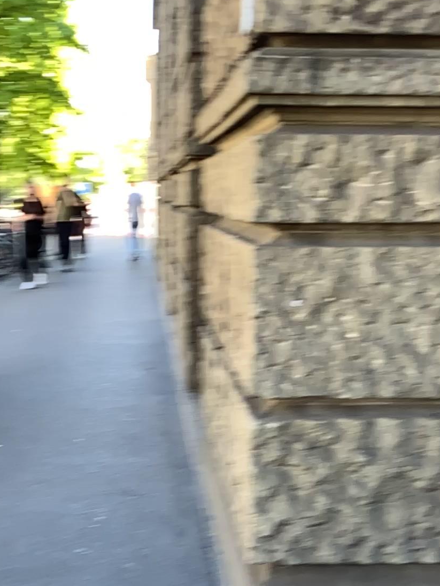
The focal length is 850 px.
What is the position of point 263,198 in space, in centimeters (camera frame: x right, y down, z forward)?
(12, -26, 238)

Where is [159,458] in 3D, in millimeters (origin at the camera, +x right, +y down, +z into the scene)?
(-325, 883, 4508)

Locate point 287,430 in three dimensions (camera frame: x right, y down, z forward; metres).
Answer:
(0.20, 0.40, 2.49)

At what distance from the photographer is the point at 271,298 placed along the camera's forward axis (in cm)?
243

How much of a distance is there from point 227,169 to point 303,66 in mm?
350

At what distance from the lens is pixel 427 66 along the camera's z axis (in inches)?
93.4

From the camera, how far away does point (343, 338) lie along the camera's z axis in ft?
8.08

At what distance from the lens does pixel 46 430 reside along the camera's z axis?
493cm

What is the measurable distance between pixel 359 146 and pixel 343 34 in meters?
0.30

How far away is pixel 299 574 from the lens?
8.39 feet

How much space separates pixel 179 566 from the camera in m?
3.15

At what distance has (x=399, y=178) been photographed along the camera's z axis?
241cm

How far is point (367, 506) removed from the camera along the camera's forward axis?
2.53 metres

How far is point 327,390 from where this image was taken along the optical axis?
2480 millimetres
